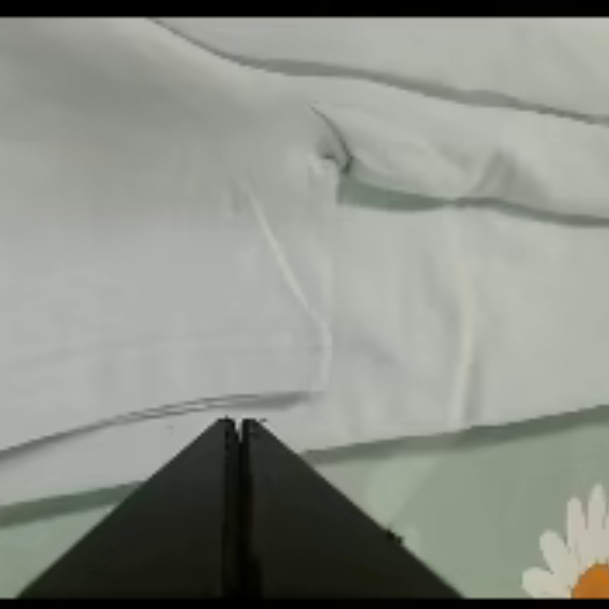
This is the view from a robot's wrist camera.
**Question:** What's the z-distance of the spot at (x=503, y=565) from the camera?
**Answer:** 375 millimetres

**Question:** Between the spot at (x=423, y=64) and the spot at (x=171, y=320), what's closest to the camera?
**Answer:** the spot at (x=171, y=320)

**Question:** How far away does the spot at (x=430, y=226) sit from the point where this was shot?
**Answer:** 324 millimetres

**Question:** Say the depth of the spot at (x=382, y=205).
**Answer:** 308 millimetres

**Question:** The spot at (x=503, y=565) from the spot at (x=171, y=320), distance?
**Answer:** 206 millimetres

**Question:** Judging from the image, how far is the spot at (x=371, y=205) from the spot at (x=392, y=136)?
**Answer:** 27 millimetres

